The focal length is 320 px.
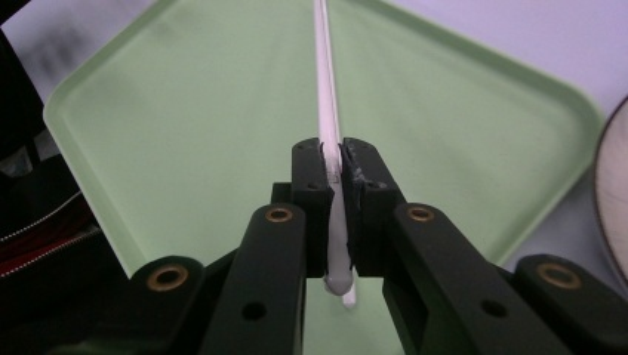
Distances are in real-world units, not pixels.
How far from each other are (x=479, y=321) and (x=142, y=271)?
5.9cm

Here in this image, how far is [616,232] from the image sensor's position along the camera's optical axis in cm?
13.3

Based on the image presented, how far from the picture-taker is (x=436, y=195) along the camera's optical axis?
7.22 inches

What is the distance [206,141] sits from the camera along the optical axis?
24.8cm

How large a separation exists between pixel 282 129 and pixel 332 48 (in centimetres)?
7.8

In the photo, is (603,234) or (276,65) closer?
(603,234)

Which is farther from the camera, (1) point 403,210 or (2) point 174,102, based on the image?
(2) point 174,102

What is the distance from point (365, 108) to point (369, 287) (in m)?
0.12

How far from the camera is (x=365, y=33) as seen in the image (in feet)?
0.81

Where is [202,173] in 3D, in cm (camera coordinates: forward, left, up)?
(23.7, 8.2, 0.2)

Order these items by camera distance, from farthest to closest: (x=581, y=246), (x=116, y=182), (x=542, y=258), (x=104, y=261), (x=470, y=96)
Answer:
(x=116, y=182), (x=104, y=261), (x=470, y=96), (x=581, y=246), (x=542, y=258)

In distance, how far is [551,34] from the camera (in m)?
0.21

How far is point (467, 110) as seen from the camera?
0.654ft

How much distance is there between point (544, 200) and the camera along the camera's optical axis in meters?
0.16

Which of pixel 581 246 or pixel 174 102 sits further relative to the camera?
pixel 174 102

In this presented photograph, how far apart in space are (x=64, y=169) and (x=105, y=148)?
0.06m

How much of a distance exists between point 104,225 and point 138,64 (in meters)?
0.17

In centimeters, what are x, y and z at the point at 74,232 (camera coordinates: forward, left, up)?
(26.2, 19.5, -4.6)

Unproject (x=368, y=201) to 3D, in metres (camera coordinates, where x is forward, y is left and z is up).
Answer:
(0.081, -0.014, -0.006)

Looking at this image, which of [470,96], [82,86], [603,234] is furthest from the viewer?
[82,86]

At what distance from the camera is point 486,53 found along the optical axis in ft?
0.67

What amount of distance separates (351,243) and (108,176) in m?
0.25

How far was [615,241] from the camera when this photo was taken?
13.2cm
